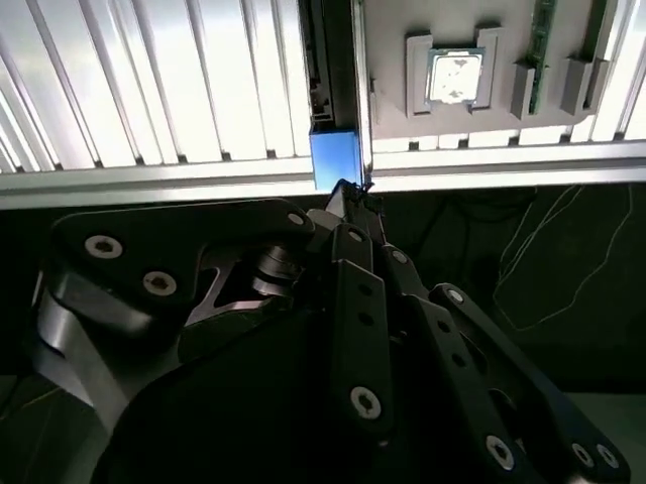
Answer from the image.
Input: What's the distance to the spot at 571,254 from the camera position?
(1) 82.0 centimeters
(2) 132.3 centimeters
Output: 2
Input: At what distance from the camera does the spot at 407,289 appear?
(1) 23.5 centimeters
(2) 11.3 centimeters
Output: 2
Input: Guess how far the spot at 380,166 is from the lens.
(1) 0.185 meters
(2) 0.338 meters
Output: 2
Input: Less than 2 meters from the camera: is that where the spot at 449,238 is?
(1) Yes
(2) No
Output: 1
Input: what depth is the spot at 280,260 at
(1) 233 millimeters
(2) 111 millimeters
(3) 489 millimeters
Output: 2
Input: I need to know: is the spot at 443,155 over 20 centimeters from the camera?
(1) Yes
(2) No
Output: 1
